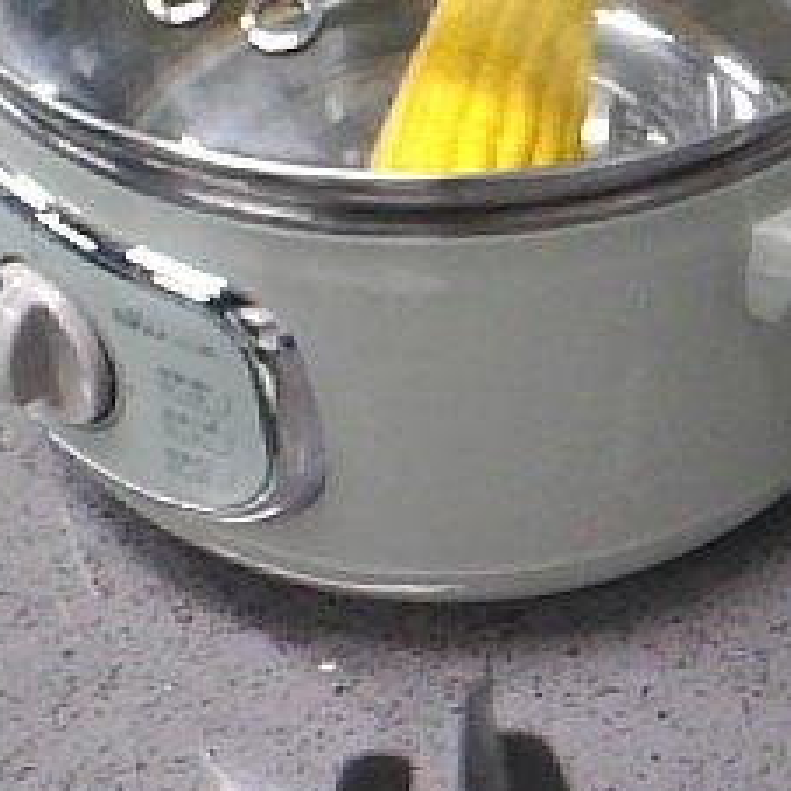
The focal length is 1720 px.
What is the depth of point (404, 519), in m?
0.38
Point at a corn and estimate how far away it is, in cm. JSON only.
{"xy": [495, 82], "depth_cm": 42.1}
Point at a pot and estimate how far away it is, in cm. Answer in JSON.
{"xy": [519, 379], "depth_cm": 34.8}
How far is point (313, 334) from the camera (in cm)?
34.1
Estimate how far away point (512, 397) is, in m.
0.35
